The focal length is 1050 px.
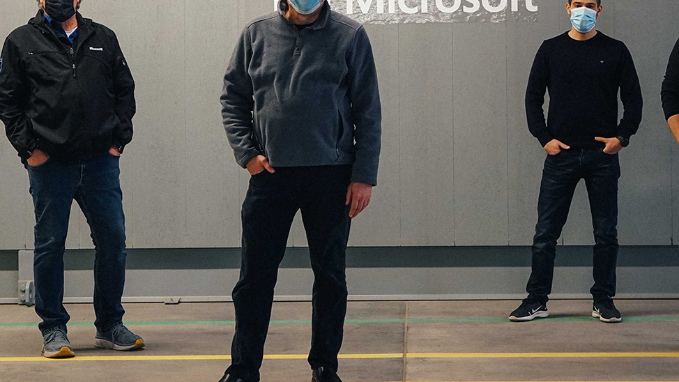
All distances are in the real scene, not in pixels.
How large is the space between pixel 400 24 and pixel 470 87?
2.07 ft

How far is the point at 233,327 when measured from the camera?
624 cm

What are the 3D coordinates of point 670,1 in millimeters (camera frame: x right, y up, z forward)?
(2190, 1250, 6783)

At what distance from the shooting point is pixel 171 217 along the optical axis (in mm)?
7094

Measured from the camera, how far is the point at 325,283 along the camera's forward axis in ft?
14.2

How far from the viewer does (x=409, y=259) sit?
23.2 feet

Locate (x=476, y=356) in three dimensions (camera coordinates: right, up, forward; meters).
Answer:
(0.67, -0.81, 5.14)

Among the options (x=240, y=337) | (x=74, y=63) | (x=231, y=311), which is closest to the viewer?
(x=240, y=337)

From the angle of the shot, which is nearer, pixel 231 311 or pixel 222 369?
pixel 222 369

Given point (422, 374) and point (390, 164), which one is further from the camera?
point (390, 164)

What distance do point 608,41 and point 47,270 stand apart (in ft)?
11.3

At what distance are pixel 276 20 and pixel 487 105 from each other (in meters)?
3.00

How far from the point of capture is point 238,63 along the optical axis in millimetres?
4237

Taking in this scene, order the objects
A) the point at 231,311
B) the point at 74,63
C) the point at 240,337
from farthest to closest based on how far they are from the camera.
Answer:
1. the point at 231,311
2. the point at 74,63
3. the point at 240,337

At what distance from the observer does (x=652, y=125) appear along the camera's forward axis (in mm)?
6806

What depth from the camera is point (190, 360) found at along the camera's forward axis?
5.23 m

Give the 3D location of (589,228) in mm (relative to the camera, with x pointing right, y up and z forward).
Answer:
(1660, -253, 6885)

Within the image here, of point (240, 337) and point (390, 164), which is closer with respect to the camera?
point (240, 337)

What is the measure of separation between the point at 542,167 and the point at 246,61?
9.96 ft

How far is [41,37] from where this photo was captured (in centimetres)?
528

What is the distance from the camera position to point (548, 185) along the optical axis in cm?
614

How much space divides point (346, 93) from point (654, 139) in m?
3.31

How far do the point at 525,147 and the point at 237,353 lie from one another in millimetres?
3196
